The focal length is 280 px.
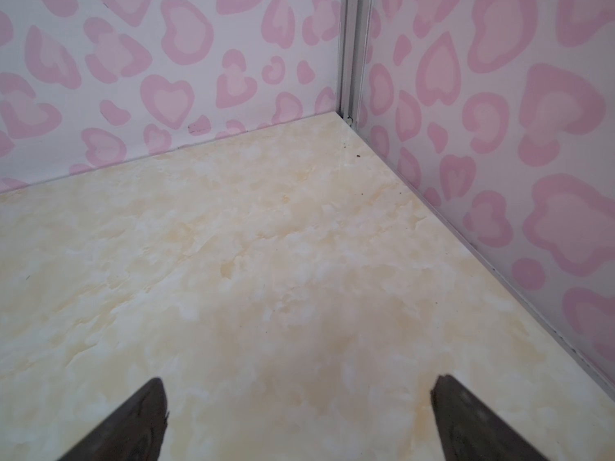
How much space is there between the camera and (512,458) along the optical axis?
0.061m

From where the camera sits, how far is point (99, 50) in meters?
0.346

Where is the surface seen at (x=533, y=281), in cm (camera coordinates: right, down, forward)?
(23.5, 5.0, 29.3)

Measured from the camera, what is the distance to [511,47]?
258mm

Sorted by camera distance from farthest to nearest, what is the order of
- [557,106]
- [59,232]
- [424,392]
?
[59,232], [557,106], [424,392]

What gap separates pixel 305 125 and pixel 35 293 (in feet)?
1.290

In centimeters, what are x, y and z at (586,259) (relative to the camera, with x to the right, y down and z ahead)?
(23.9, 2.4, 24.2)

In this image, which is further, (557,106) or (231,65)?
(231,65)

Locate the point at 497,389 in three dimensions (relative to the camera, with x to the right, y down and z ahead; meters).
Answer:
(0.140, 0.110, 0.205)

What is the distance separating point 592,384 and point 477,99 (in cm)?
25.5

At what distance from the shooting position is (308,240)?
30.1 centimetres

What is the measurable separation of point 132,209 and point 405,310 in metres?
0.334

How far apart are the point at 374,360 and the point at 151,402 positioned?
0.178 m

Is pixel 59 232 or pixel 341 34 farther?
pixel 341 34

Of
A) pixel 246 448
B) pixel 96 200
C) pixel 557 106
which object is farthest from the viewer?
pixel 96 200

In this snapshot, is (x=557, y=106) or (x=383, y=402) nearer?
(x=383, y=402)

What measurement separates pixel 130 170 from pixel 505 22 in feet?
1.522

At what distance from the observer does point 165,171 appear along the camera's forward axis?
1.269 feet

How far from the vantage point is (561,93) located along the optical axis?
0.234 m

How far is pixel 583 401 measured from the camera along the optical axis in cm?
20.0

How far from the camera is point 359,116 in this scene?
0.496m

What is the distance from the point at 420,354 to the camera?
0.729ft

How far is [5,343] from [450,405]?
347 millimetres
